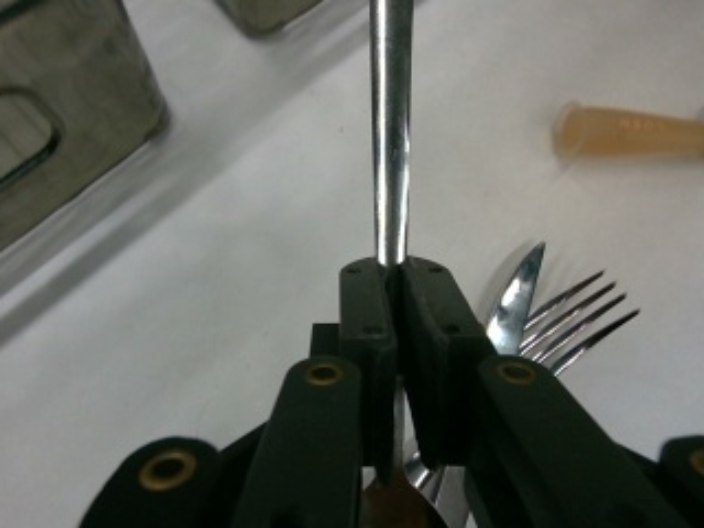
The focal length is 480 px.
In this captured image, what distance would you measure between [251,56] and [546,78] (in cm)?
12.2

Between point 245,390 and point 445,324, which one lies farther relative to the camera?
point 245,390

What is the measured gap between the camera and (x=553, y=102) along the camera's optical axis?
19.8 centimetres

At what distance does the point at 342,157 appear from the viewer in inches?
7.14

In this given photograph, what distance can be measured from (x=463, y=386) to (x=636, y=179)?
167 mm

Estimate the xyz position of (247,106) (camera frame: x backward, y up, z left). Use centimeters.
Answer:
(-18.1, 6.0, 4.0)

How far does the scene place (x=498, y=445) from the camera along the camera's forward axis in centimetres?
6.1

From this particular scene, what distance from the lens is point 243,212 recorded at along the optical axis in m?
0.17

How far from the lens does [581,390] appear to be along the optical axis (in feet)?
0.57

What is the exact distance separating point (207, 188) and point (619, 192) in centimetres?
16.2

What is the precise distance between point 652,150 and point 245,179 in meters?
0.16

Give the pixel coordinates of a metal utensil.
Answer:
(390, 122)

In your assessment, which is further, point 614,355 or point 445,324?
point 614,355

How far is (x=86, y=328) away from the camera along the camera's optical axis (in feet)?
0.52

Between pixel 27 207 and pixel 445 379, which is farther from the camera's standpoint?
pixel 27 207

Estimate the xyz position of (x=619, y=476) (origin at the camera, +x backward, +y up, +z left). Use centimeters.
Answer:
(-4.9, -2.2, -2.8)

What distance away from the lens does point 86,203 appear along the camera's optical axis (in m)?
0.17

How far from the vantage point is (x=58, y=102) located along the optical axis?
0.12m
